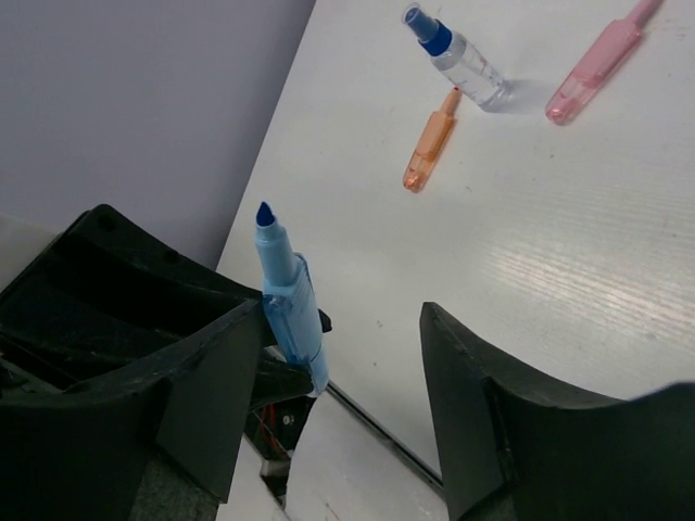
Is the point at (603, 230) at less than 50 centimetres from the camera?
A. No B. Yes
B
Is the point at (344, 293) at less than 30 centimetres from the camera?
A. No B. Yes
A
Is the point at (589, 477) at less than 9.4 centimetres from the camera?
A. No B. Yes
B
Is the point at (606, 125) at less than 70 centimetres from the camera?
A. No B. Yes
B
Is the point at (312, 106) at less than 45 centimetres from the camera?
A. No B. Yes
A
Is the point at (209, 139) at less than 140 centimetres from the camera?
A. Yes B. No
A
